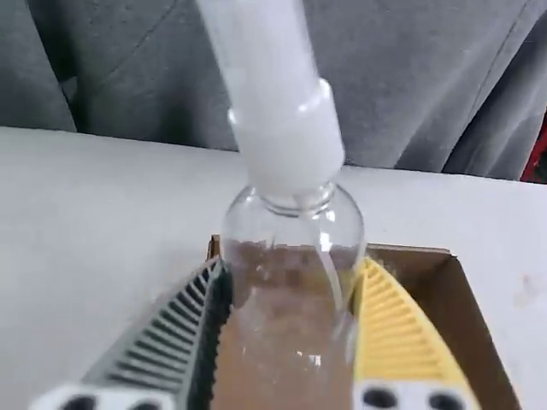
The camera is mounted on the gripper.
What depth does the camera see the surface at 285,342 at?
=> 11.7 centimeters
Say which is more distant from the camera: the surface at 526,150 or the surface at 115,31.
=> The surface at 526,150
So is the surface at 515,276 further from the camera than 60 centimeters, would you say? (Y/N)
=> N
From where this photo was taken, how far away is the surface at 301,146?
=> 8.5 centimeters
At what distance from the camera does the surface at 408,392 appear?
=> 7.6 centimeters
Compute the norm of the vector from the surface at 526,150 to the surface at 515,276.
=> 13.4 centimeters
